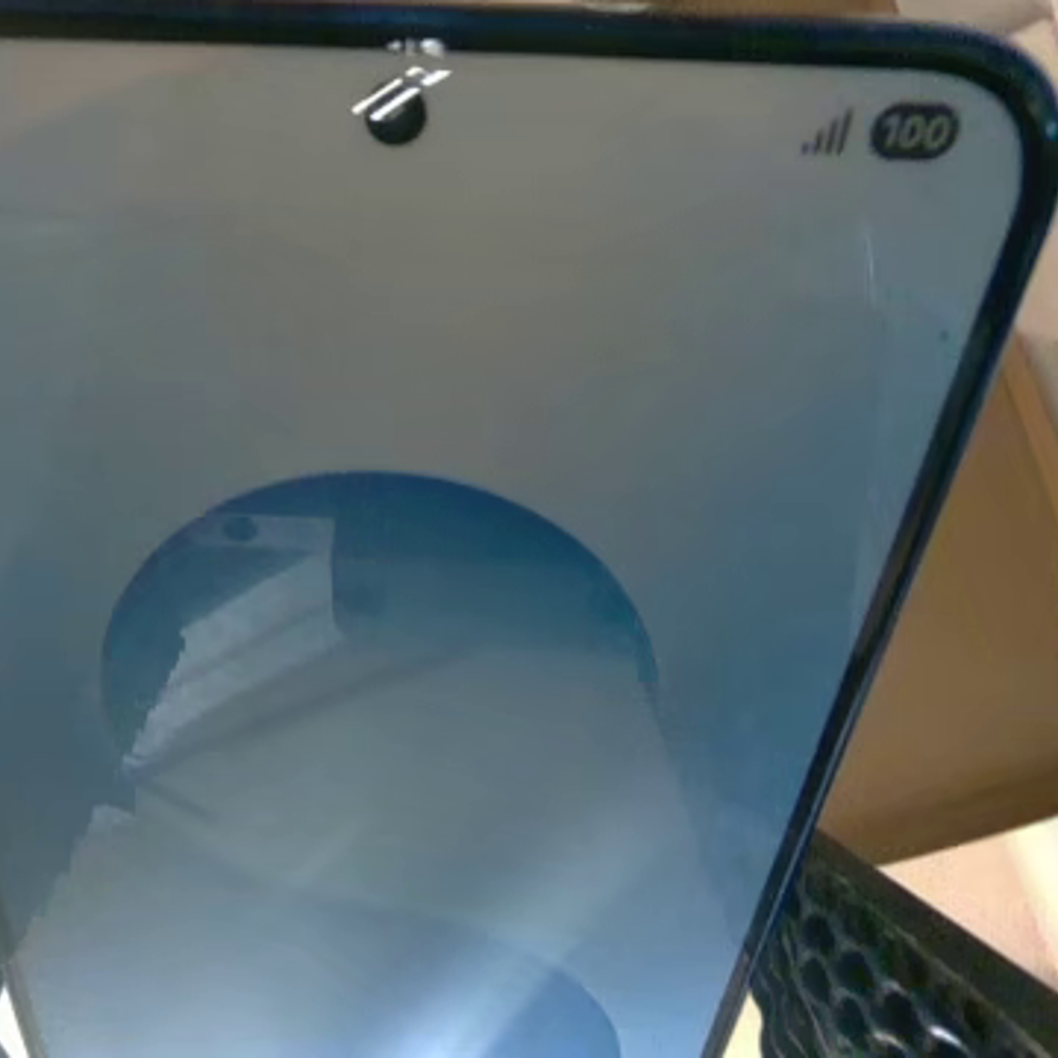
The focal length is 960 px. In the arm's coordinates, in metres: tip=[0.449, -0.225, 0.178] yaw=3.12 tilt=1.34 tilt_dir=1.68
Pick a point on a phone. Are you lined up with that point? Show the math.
Phone: pixel (404, 342)
Where the gripper would land if lowered straight down: (385, 868)
Offset right in the picture: about 0.026 m
Offset up in the picture: about 0.026 m
Picture right, in the arm's axes = (cos(yaw), sin(yaw)) = (cos(3.12), sin(3.12)) = (-1.000, 0.022)
Picture up, in the arm's axes = (-sin(yaw), cos(yaw)) = (-0.022, -1.000)
Move = offset right * picture right + offset up * picture up = 0.026 * (-1.000, 0.022) + 0.026 * (-0.022, -1.000) = (-0.027, -0.025) m
New position = tip + move = (0.449, -0.225) + (-0.027, -0.025) = (0.422, -0.250) m
Length of the move = sqrt((-0.027)^2 + (-0.025)^2) = 0.037 m
Lined up (within 0.02 m)? 0.037 >= 0.02, so no
